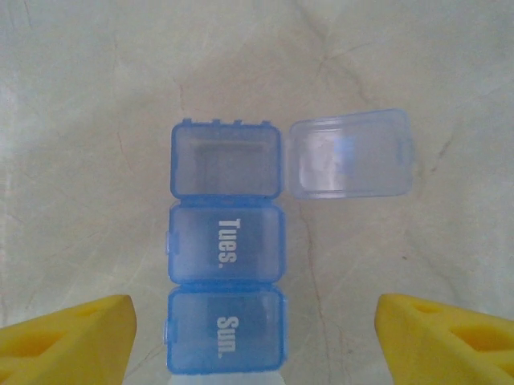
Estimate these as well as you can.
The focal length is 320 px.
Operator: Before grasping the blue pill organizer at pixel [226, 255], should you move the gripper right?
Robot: No.
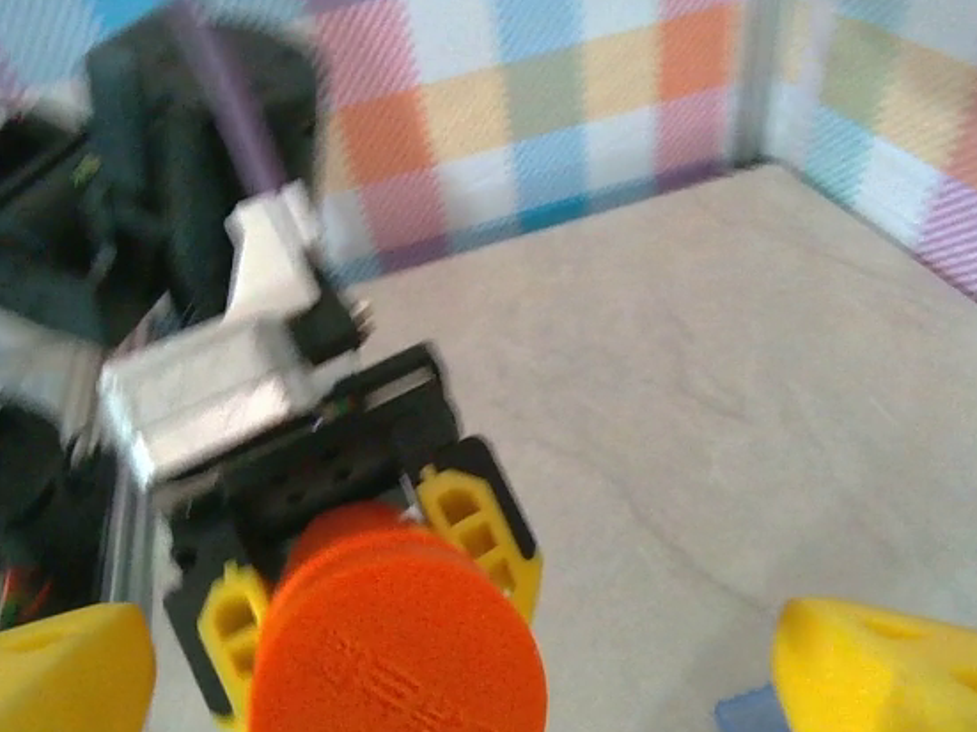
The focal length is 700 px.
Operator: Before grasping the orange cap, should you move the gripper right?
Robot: No.
